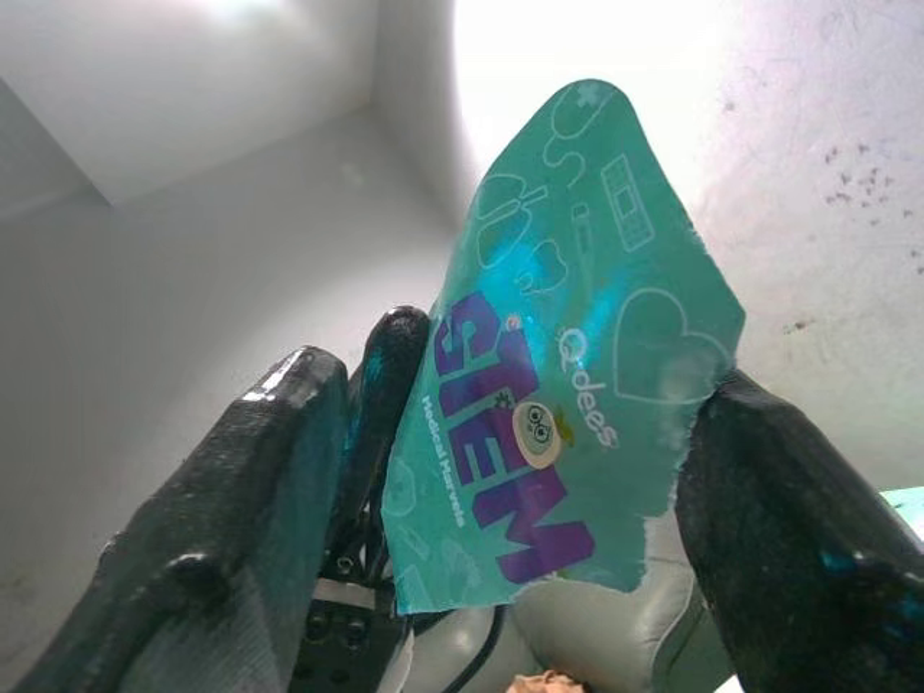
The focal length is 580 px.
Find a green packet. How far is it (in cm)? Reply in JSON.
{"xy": [588, 321], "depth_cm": 9.3}
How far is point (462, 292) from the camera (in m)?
0.131
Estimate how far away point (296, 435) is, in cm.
7.2
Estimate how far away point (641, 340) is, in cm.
8.4
